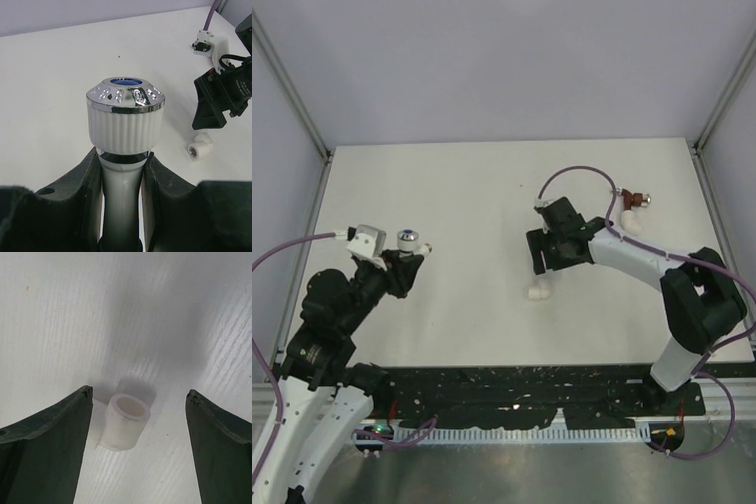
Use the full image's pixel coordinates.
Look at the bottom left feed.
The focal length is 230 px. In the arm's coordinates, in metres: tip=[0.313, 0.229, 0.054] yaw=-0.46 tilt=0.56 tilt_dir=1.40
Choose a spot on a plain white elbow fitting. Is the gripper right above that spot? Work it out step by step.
Plain white elbow fitting: pixel (124, 422)
Where the gripper would land: (147, 372)
Gap right in the image ≈ -0.012 m
Gap up in the image ≈ -0.028 m
Image right, in the arm's axes = (cos(yaw), sin(yaw)) = (cos(-0.46), sin(-0.46)) = (0.896, -0.444)
Image up, in the arm's axes = (-sin(yaw), cos(yaw)) = (0.444, 0.896)
Move = gap right × image right + gap up × image up = -0.012 × (0.896, -0.444) + (-0.028) × (0.444, 0.896) = (-0.023, -0.020) m
Goal = tip + move = (0.313, 0.229) + (-0.023, -0.020) = (0.290, 0.209) m
Distance to move = √((-0.023)² + (-0.020)²) = 0.030 m
Lined up (within 0.02 m)? 0.030 ≥ 0.02, so no
